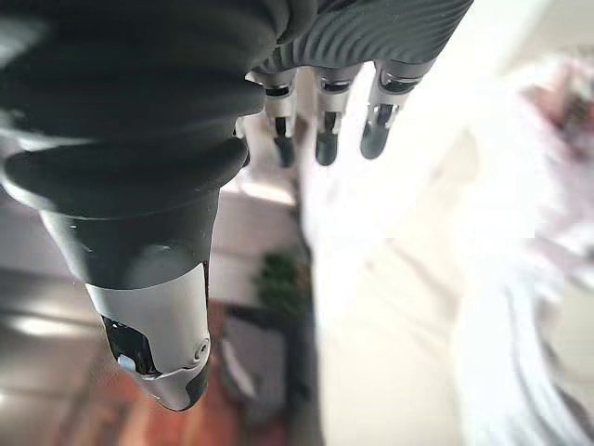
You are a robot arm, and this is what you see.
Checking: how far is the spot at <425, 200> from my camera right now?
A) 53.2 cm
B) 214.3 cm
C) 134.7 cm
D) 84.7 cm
A
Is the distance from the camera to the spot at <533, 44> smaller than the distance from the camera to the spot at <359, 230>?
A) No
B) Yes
B
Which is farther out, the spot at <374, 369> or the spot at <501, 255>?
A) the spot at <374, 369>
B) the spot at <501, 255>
A
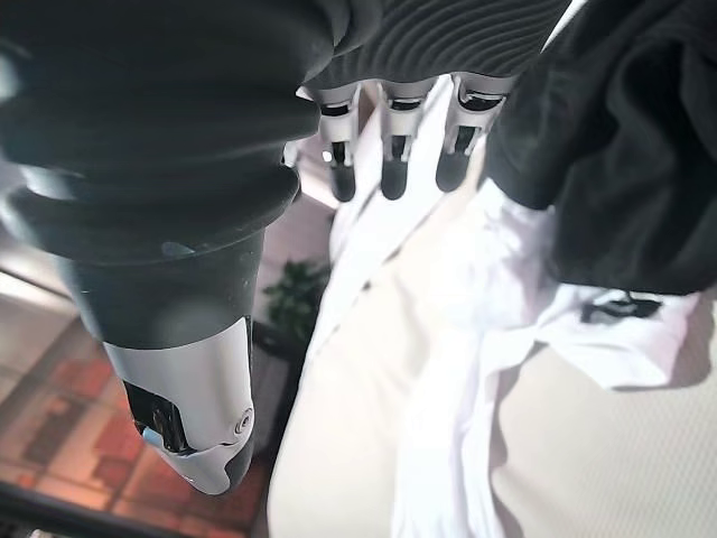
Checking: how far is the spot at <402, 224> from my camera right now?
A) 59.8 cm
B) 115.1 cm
A
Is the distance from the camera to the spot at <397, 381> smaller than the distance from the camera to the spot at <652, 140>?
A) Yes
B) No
B
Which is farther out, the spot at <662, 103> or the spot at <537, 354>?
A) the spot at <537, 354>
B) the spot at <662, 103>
A
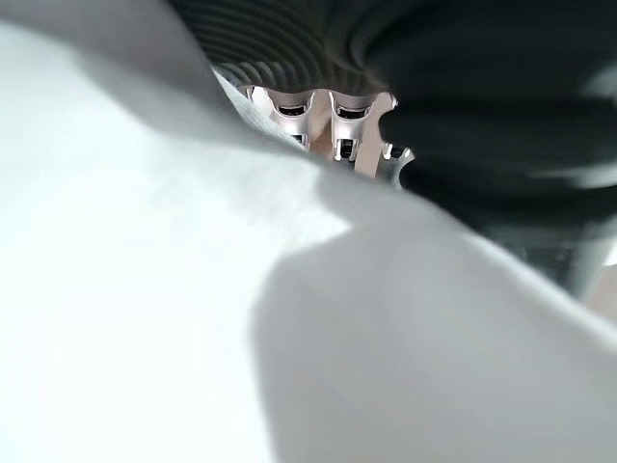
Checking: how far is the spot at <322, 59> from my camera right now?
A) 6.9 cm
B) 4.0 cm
A
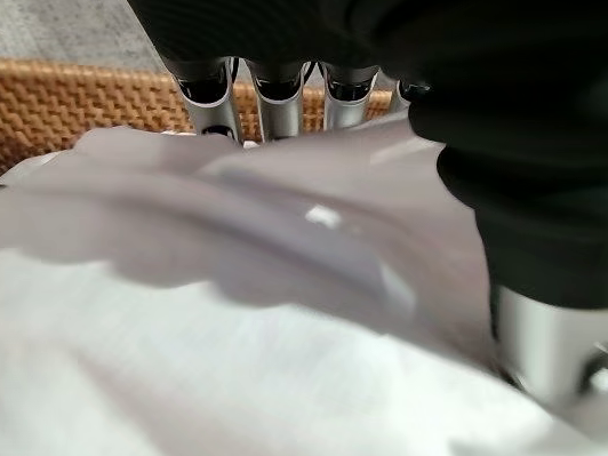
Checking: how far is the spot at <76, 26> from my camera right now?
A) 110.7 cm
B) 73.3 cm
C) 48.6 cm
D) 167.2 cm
C
